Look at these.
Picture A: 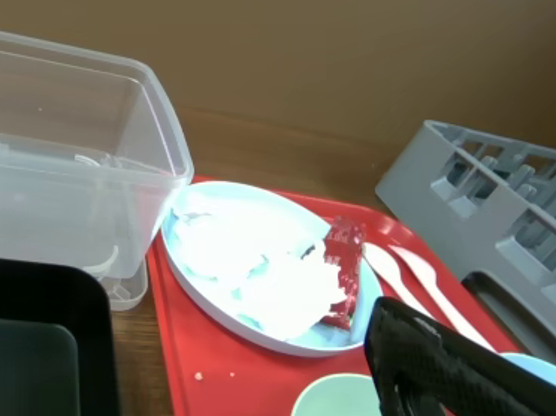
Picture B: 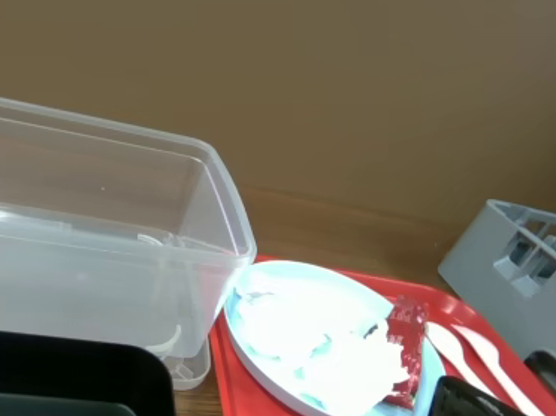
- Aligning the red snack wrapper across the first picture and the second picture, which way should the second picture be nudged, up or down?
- up
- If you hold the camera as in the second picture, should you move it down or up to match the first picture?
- down
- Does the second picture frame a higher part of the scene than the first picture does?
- yes
